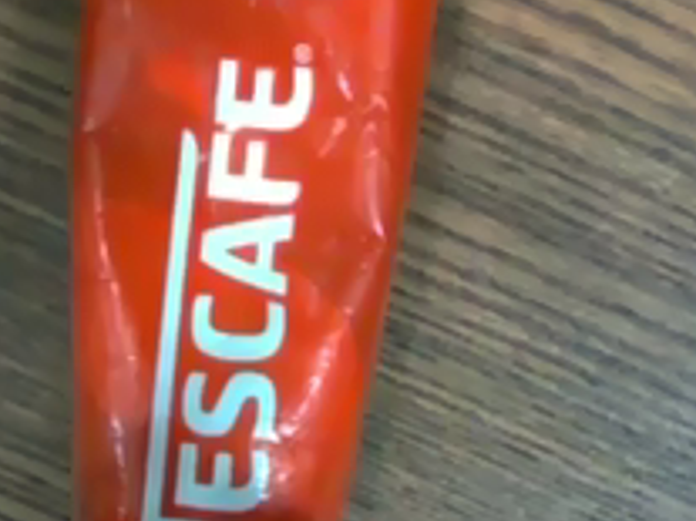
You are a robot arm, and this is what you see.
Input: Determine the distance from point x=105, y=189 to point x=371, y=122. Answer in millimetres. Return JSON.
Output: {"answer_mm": 22}
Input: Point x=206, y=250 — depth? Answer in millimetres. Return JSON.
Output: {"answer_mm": 88}
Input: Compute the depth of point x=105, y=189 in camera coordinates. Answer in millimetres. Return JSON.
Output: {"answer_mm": 87}
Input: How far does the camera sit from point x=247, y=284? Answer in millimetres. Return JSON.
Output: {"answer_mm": 88}
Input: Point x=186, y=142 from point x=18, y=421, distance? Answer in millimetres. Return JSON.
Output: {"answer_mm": 35}
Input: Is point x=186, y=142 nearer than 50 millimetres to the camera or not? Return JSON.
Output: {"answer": false}
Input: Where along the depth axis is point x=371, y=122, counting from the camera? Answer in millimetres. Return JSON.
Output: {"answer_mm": 89}
